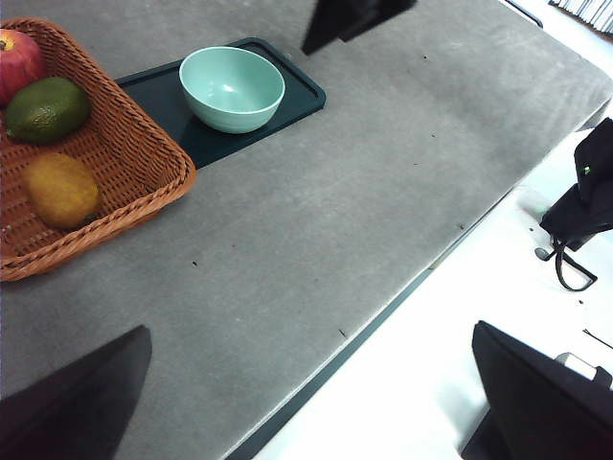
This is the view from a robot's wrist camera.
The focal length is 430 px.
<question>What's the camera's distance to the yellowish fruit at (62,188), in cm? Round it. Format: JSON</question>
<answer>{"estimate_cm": 37}</answer>
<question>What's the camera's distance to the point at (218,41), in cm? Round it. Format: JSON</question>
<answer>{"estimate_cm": 64}</answer>
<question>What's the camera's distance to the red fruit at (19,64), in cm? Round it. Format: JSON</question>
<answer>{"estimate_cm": 42}</answer>
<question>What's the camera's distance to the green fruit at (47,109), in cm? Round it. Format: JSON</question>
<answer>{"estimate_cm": 42}</answer>
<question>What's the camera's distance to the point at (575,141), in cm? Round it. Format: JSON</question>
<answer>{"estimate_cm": 71}</answer>
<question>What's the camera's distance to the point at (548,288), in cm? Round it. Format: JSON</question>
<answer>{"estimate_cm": 51}</answer>
